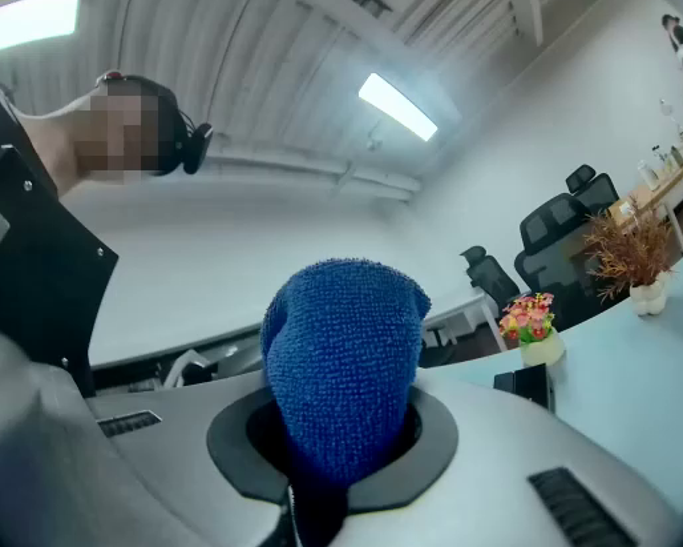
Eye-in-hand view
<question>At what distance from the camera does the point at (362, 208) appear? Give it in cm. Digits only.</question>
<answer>370</answer>
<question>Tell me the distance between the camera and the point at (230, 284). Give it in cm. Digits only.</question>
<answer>179</answer>
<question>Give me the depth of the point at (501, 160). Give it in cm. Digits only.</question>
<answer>226</answer>
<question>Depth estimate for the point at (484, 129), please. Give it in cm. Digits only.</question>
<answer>230</answer>
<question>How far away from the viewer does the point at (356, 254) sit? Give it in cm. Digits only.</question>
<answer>293</answer>
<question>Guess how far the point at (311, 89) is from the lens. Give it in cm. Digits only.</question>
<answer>166</answer>
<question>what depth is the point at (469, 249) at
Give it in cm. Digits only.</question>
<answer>225</answer>
